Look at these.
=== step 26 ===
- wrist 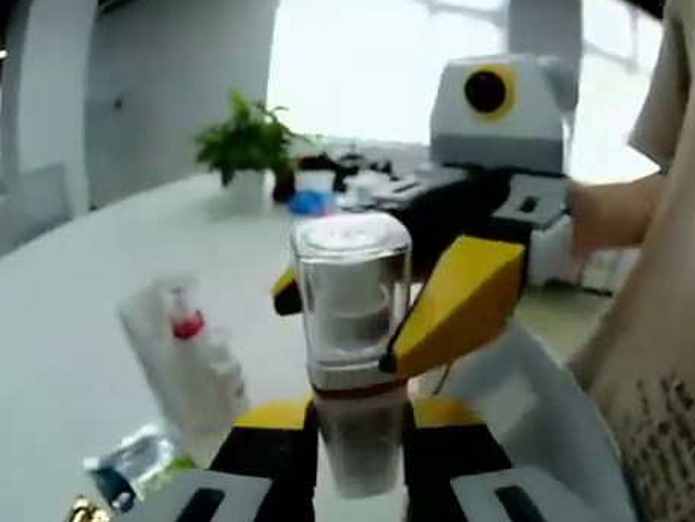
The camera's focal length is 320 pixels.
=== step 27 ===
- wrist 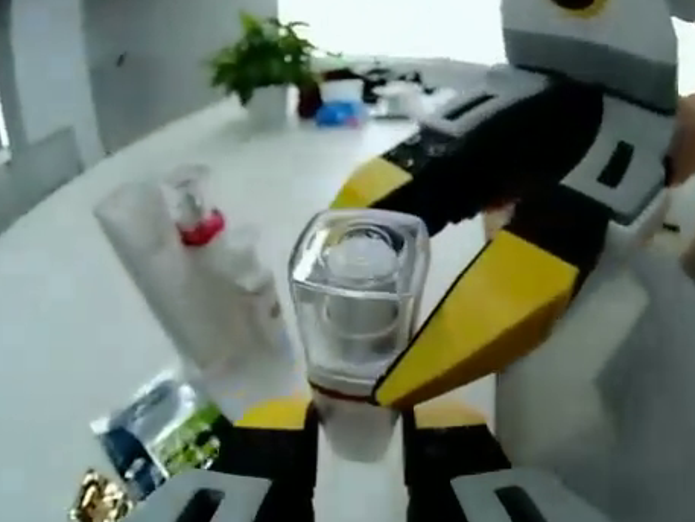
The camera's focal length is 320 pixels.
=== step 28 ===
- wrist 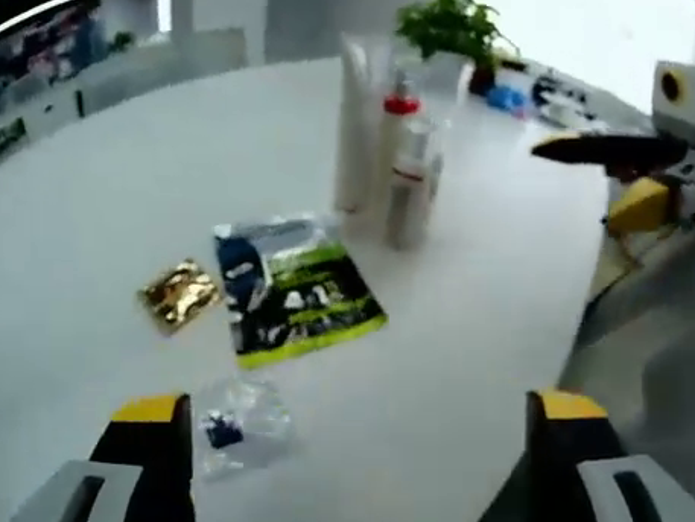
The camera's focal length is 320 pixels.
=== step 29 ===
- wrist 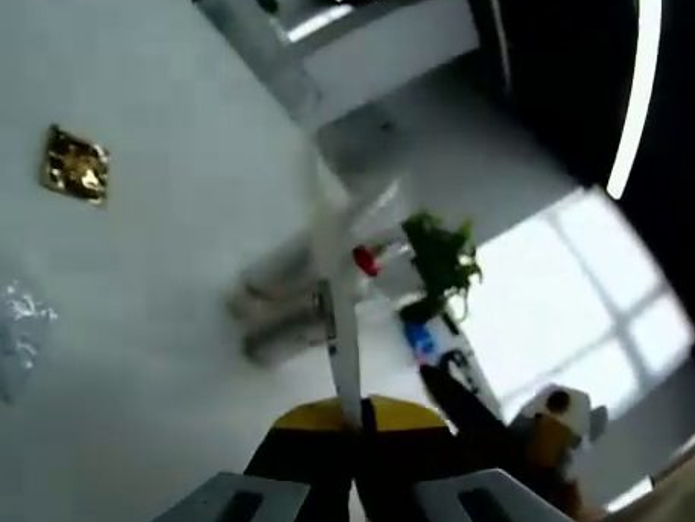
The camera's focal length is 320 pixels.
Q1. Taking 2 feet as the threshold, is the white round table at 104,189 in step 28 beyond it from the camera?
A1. No

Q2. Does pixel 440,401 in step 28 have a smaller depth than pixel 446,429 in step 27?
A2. No

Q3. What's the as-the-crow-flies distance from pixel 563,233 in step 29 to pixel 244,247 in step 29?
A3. 8.4 feet

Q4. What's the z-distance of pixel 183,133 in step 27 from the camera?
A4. 3.2 feet

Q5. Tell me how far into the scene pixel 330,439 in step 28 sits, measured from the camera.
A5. 0.6 feet

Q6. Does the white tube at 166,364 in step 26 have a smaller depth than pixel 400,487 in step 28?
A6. No

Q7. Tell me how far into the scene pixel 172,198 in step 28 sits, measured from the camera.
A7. 1.2 feet

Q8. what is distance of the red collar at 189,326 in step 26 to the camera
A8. 0.9 feet

